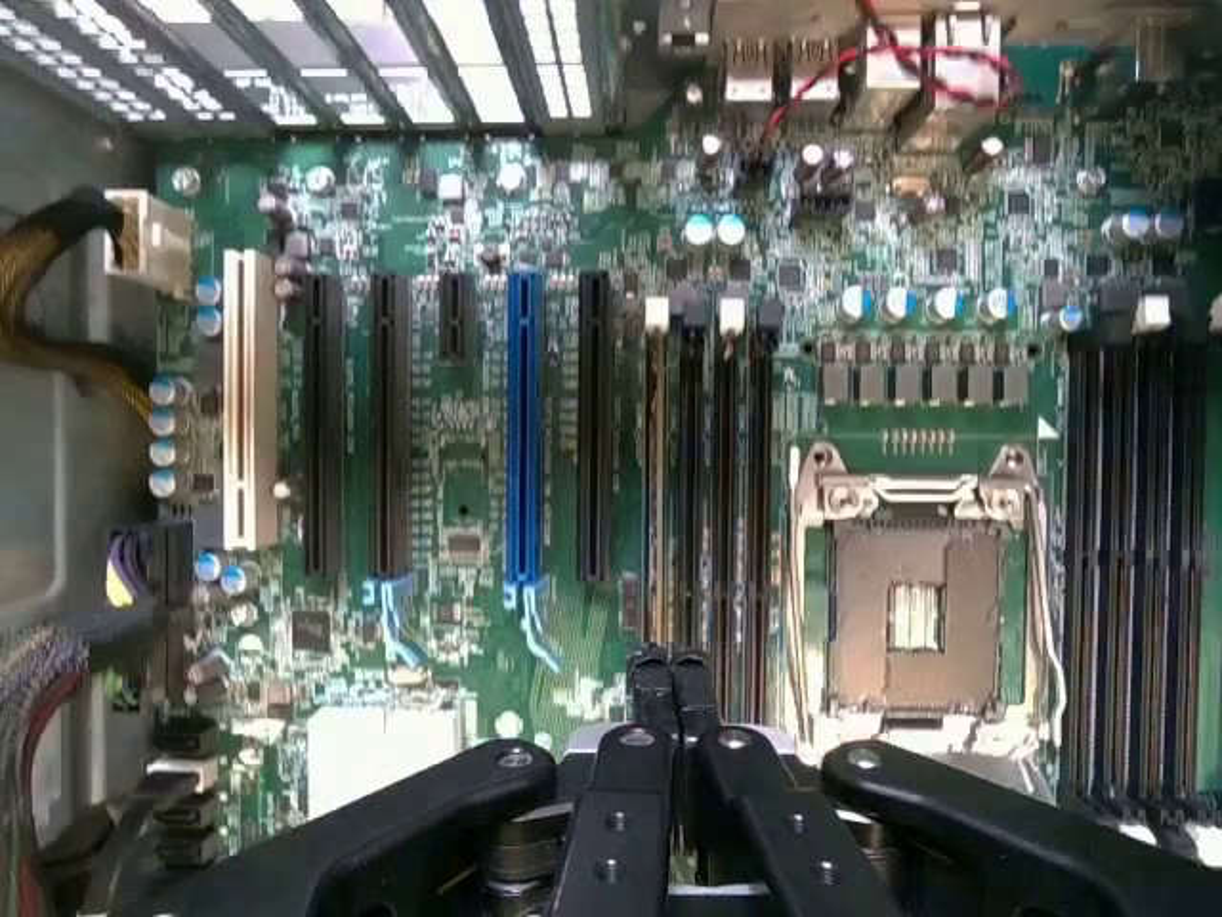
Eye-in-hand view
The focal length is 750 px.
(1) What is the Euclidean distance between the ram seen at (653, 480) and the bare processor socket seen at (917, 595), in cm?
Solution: 8.5
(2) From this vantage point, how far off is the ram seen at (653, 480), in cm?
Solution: 22.3
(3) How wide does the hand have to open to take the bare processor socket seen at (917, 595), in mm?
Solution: 48
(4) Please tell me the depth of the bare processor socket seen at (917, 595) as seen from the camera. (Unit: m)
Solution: 0.221
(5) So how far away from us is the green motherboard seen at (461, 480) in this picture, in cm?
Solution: 22.8
